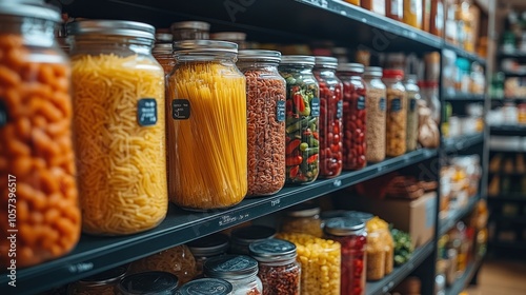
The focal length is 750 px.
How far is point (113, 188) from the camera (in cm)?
90.8
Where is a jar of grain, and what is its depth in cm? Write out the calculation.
Location: (375, 115)
Opposite edges: (375, 66), (376, 162)
Apparent span = √((376 - 375)² + (162 - 66)²) = 96 px
Actual span ≈ 19.7 cm
Depth = focal length × actual span / apparent span = 750 × 19.7 / 96 = 153.9 cm
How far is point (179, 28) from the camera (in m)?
1.236
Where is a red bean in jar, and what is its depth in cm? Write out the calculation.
Location: (329, 117)
Opposite edges: (327, 57), (331, 177)
Apparent span = √((331 - 327)² + (177 - 57)²) = 120 px
Actual span ≈ 21.4 cm
Depth = focal length × actual span / apparent span = 750 × 21.4 / 120 = 133.7 cm
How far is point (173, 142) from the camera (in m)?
1.039
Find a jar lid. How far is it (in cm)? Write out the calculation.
Location: (113, 28)
Opposite edges: (67, 26), (155, 30)
Apparent span = √((155 - 67)² + (30 - 26)²) = 88 px
Actual span ≈ 10.6 cm
Depth = focal length × actual span / apparent span = 750 × 10.6 / 88 = 90.3 cm
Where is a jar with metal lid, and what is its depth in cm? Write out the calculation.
Location: (119, 125)
Opposite edges: (110, 20), (125, 233)
Apparent span = √((125 - 110)² + (233 - 20)²) = 214 px
Actual span ≈ 25.8 cm
Depth = focal length × actual span / apparent span = 750 × 25.8 / 214 = 90.4 cm
